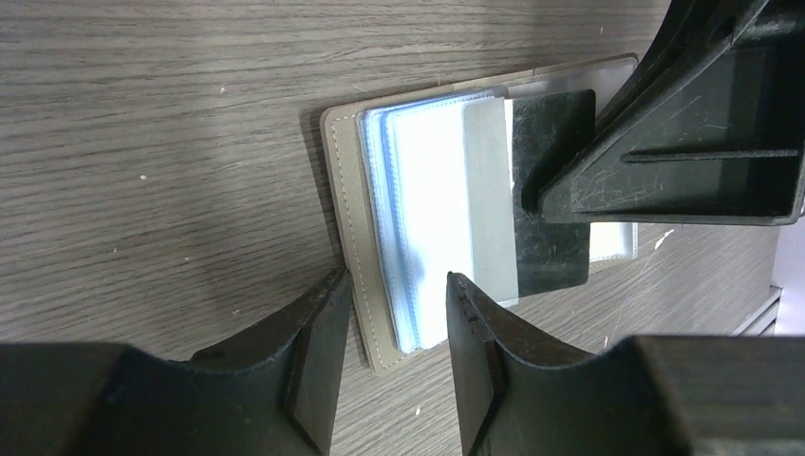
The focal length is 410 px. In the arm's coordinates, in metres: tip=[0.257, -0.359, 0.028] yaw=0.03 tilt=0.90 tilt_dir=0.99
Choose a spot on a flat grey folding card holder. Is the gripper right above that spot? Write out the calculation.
Flat grey folding card holder: pixel (342, 190)
Going straight down, the gripper lands at: (387, 276)
Error right in the image ≈ -0.017 m
Error up in the image ≈ 0.033 m
Image right, in the arm's axes = (cos(yaw), sin(yaw)) = (cos(0.03), sin(0.03)) = (1.000, 0.030)
Image up, in the arm's axes = (-sin(yaw), cos(yaw)) = (-0.030, 1.000)
Move = error right × image right + error up × image up = -0.017 × (1.000, 0.030) + 0.033 × (-0.030, 1.000) = (-0.018, 0.032) m
Target = tip + move = (0.257, -0.359) + (-0.018, 0.032) = (0.239, -0.327) m
Length of the move = √((-0.018)² + 0.032²) = 0.037 m
Lined up (within 0.02 m)? 0.037 ≥ 0.02, so no
